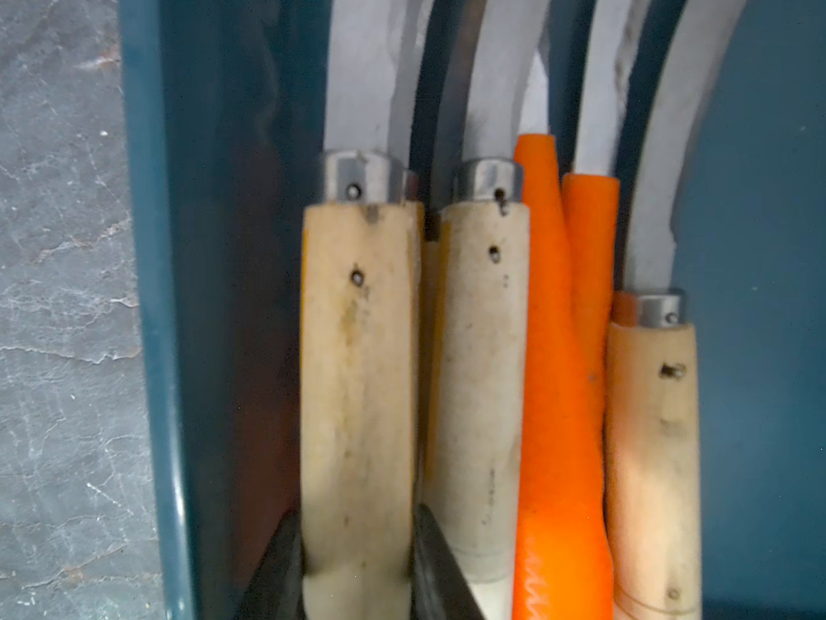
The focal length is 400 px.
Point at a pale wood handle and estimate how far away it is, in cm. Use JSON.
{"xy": [360, 241], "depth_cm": 6.8}
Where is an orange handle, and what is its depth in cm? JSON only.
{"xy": [564, 568], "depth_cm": 10.2}
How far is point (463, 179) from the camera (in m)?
0.092
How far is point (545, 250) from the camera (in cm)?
10.1
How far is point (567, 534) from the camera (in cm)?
10.2
